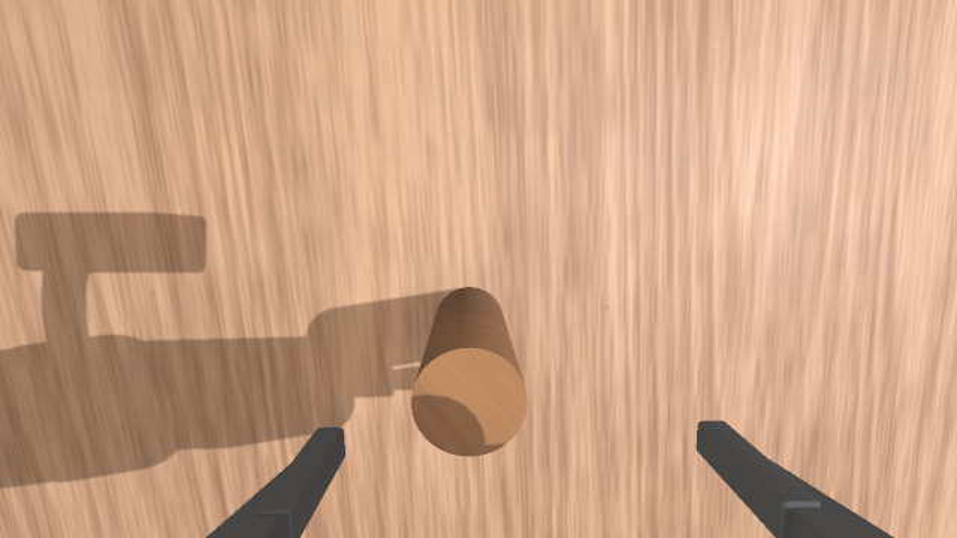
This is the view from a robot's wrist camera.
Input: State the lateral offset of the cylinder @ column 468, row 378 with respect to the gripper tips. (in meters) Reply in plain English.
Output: In the left-right direction, the cylinder @ column 468, row 378 is displaced from the claw by 0.015 m left.
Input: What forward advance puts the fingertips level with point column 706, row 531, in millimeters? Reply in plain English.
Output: Along where the gripper points, the separation between its tips and point column 706, row 531 is 84 mm.
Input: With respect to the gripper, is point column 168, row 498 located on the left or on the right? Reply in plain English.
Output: Measured against the claw, point column 168, row 498 lies left.
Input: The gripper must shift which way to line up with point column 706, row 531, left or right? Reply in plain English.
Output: With respect to the fingers, point column 706, row 531 is located on the right.
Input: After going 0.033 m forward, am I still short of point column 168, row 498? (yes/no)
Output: Yes.
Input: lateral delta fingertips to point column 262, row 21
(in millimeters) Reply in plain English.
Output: The left-right offset of point column 262, row 21 with respect to the end effector is 103 mm left.
